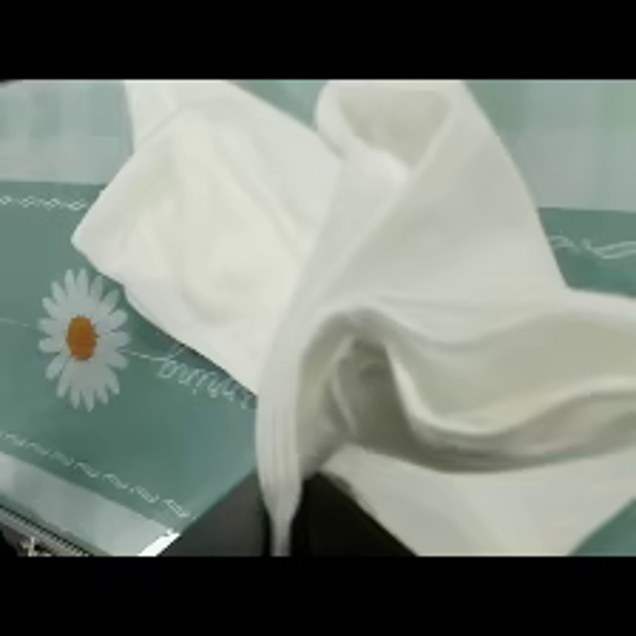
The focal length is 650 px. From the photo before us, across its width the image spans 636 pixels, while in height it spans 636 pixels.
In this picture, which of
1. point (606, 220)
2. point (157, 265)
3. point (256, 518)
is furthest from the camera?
point (157, 265)

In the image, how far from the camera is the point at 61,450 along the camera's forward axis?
610 mm

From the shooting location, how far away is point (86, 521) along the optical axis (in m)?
0.589

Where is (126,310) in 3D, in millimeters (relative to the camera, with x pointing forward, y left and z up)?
(546, 126, 36)

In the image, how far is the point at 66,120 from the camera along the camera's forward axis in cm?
58.1

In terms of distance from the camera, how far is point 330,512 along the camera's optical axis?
0.505ft

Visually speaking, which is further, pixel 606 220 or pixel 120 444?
pixel 120 444

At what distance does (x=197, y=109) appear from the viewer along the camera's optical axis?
17.90 inches

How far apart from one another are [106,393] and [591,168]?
1.347ft

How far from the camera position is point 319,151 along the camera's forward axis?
40.6 centimetres

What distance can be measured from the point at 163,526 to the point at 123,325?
0.560 feet

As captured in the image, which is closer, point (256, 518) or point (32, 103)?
point (256, 518)

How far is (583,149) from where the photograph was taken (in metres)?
0.344

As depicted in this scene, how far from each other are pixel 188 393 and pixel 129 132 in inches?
8.71

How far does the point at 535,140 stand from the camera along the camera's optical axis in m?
0.357

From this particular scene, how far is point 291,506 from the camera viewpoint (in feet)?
0.556

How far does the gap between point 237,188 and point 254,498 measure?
30.6 centimetres

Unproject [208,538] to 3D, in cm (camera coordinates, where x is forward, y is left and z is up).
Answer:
(13.9, 1.4, -3.9)

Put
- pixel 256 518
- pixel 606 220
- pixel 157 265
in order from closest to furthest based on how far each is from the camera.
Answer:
pixel 256 518 → pixel 606 220 → pixel 157 265

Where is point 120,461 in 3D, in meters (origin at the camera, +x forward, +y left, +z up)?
(0.561, 0.134, -0.093)

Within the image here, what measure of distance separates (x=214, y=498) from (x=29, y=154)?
1.213 feet

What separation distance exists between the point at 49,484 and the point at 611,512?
485mm

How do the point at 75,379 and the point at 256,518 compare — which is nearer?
the point at 256,518
